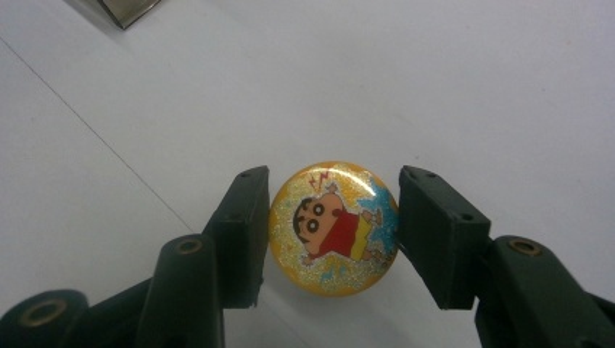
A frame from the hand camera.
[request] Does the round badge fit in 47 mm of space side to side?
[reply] yes
